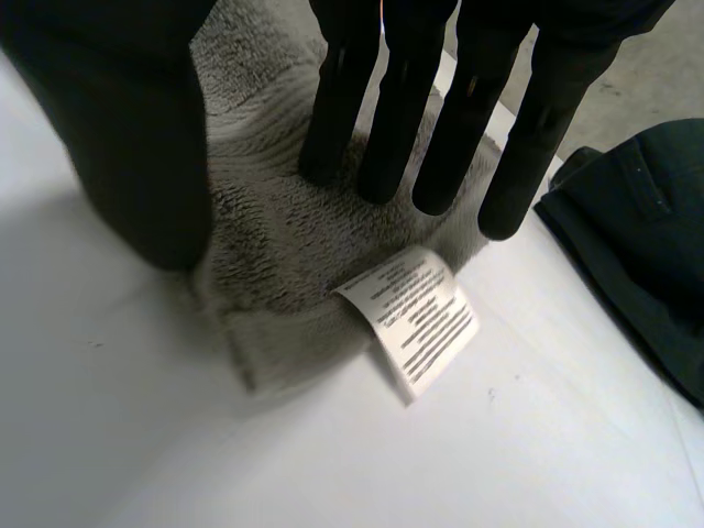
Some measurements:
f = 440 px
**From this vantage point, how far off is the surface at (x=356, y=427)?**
Roughly 12.2 cm

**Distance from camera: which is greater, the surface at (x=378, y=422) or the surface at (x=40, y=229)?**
The surface at (x=378, y=422)

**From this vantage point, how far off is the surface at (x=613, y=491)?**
Roughly 17.8 cm

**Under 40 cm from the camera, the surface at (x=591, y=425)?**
Yes

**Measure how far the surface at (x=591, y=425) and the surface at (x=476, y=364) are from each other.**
Roughly 7.4 cm

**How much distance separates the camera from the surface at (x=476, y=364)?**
Roughly 16.8 cm

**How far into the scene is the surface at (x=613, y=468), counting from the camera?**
Roughly 18.6 cm

